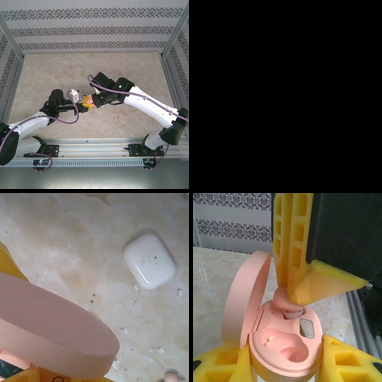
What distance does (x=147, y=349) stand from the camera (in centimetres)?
31.0

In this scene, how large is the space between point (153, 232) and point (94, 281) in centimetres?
9.1

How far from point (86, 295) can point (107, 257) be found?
0.174ft

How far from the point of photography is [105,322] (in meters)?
0.309

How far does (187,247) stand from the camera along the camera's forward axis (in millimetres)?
306

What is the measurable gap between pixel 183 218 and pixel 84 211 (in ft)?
0.383

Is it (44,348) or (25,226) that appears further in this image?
(25,226)

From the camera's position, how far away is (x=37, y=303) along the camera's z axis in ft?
0.252

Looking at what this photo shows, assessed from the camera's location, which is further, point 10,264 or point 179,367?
point 179,367

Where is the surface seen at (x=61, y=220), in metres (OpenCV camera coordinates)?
(-0.042, -0.085, 0.305)

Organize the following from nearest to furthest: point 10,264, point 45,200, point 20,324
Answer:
point 20,324 → point 10,264 → point 45,200

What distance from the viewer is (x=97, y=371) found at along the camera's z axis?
70 mm

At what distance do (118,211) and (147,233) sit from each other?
1.68 inches

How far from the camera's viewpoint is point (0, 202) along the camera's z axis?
30.5 cm

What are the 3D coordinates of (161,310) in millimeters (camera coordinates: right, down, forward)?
(79, 28, 308)

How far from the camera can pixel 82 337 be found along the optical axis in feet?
0.236

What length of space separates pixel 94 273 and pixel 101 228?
55mm

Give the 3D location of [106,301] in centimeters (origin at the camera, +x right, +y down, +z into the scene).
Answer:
(1.4, 1.7, 30.8)

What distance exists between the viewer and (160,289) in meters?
0.308

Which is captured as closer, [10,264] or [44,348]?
[44,348]

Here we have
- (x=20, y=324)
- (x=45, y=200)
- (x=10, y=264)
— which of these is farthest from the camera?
(x=45, y=200)

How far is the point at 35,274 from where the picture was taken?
30.7 cm

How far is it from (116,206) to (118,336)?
0.159 meters
